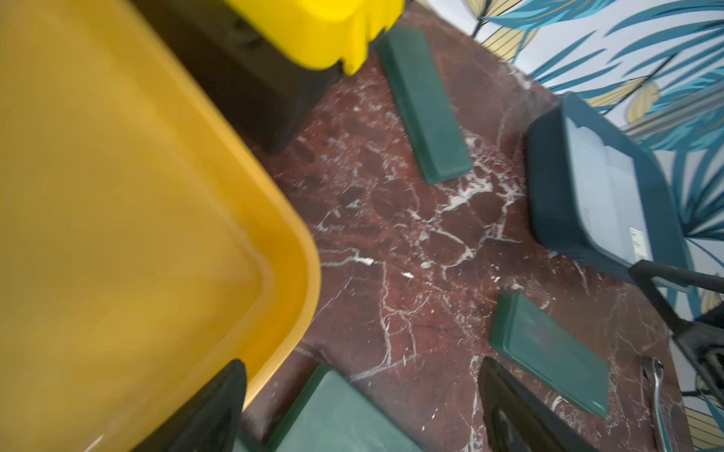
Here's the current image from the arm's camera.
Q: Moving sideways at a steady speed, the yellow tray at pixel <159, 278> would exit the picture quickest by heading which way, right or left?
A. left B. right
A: A
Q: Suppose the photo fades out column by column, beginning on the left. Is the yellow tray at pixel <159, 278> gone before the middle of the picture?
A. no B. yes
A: B
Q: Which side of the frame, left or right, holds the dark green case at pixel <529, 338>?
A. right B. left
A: A
